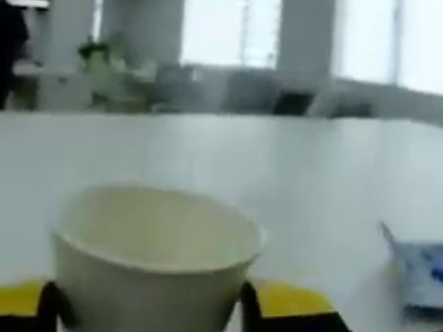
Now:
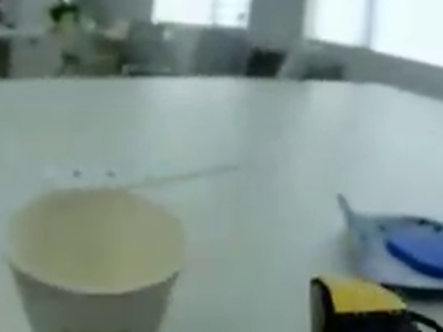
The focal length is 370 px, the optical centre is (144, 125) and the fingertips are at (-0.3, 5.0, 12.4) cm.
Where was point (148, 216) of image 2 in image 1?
[208, 210]
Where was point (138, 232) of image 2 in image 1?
[199, 226]
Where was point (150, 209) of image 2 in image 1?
[209, 204]
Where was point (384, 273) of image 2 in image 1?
[430, 298]
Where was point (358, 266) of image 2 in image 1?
[404, 293]
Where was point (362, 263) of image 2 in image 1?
[408, 290]
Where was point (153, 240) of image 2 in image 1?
[216, 232]
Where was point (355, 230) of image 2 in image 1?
[401, 259]
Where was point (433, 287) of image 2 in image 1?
out of view
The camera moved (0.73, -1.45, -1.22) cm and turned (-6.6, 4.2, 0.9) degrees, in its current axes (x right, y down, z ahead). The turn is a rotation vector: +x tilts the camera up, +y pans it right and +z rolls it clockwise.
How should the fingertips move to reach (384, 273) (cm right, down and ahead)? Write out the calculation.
In image 1: (430, 298)
Lens distortion: too large to triangulate
Estimated depth ≈ 20.6 cm
Right of the camera ≈ 17.1 cm
Down from the camera ≈ 10.5 cm
From the fingertips = (right, down, depth) − fingertips = (17.1, 10.5, 20.6) − (-0.3, 5.0, 12.4) = (17.4, 5.5, 8.2) cm
Between the fingers? no
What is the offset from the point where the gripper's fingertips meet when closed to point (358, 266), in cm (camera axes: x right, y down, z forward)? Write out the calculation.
In image 1: (404, 293)
Lens distortion: too large to triangulate
Estimated depth ≈ 22.2 cm
Right of the camera ≈ 15.6 cm
Down from the camera ≈ 10.2 cm
From the fingertips = (right, down, depth) − fingertips = (15.6, 10.2, 22.2) − (-0.3, 5.0, 12.4) = (15.9, 5.2, 9.8) cm
Between the fingers? no
